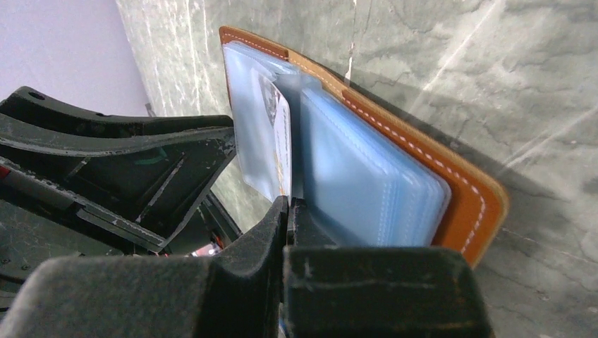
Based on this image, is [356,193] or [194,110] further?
[194,110]

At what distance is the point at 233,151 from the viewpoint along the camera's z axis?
0.196 meters

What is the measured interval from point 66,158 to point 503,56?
0.180 m

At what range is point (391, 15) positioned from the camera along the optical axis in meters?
0.085

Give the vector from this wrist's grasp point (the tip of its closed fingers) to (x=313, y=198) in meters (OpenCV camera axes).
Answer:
(0.010, -0.006, -0.018)

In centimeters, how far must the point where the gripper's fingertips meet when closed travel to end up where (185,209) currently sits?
7.8

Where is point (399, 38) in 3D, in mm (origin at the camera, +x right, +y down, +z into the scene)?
(27, -36, 86)

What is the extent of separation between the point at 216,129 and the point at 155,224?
67 mm

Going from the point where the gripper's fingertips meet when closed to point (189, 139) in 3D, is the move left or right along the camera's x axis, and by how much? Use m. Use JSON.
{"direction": "left", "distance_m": 0.061}

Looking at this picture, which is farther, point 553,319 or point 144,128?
point 144,128

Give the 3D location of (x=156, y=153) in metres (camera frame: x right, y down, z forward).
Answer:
(-0.083, -0.008, 0.171)

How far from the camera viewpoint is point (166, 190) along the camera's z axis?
0.594 feet

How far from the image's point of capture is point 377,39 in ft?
0.301

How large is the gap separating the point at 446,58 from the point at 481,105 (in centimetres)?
1.5

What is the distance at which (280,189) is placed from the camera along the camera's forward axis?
15.9 cm

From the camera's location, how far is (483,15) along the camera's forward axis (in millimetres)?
66

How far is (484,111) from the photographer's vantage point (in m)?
0.074

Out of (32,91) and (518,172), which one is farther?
(32,91)

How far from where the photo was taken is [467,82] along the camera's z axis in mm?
75

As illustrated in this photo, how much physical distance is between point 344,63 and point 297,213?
58 mm

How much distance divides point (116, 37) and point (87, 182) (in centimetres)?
44.1

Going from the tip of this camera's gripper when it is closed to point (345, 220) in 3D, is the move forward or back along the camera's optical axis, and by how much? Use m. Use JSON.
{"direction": "back", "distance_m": 0.036}

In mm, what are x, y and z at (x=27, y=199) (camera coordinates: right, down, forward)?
(-131, 15, 143)

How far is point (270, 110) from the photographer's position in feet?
0.471

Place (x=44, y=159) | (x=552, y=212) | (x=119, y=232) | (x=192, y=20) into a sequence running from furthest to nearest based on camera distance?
1. (x=192, y=20)
2. (x=119, y=232)
3. (x=44, y=159)
4. (x=552, y=212)

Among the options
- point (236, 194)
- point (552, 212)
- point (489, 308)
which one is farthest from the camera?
point (236, 194)

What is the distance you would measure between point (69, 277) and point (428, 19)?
0.285 feet
